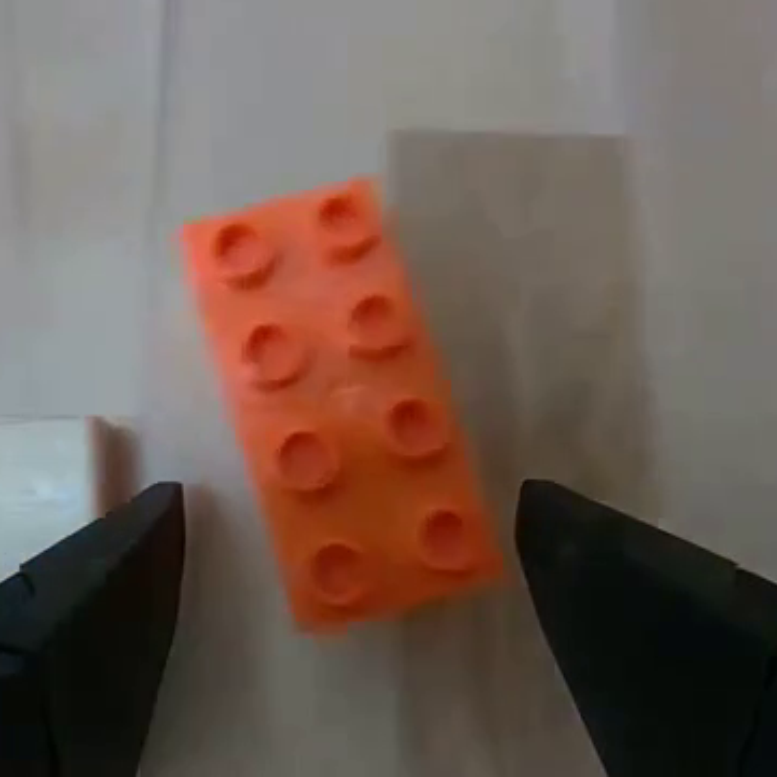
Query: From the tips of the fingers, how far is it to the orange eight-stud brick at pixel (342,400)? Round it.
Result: 2 cm
